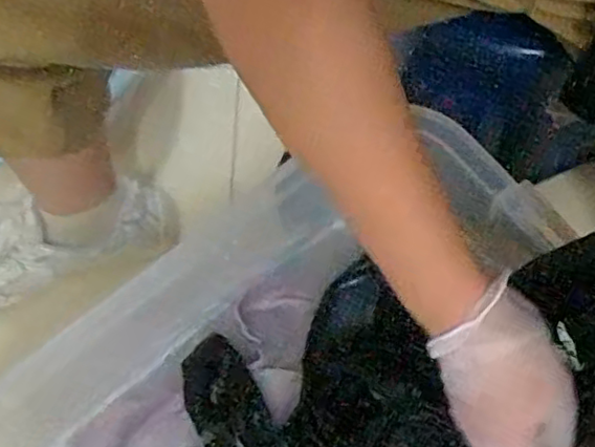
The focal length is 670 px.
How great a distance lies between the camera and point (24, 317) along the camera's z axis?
30.38 inches

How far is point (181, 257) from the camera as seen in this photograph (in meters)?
0.806

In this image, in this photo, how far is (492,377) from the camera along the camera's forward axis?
342 millimetres

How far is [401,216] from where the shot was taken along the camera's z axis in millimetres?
342

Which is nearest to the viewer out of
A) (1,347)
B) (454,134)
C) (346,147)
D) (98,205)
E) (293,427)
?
(346,147)

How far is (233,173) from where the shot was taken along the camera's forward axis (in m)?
0.795

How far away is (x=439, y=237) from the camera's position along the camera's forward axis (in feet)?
1.128

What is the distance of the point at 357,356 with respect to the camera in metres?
0.498

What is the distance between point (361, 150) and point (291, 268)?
0.203m

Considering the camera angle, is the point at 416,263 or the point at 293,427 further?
the point at 293,427

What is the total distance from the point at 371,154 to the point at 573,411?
187mm

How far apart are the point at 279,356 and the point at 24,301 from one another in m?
0.385

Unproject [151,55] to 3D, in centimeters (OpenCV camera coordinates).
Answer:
(-9.3, -11.1, 47.5)

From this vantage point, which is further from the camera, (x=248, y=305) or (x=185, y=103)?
(x=185, y=103)

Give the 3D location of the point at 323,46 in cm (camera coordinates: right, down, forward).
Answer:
(1.4, -8.1, 31.6)

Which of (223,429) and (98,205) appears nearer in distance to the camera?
(223,429)

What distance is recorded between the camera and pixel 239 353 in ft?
1.675

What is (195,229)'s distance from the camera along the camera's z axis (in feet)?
2.580

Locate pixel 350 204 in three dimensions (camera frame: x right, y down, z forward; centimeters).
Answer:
(2.8, -1.0, 34.0)

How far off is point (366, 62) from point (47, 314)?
571 millimetres

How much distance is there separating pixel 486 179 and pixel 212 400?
253mm

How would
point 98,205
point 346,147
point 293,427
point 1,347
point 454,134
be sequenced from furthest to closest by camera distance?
1. point 1,347
2. point 98,205
3. point 293,427
4. point 454,134
5. point 346,147

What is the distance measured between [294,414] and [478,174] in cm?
21.9
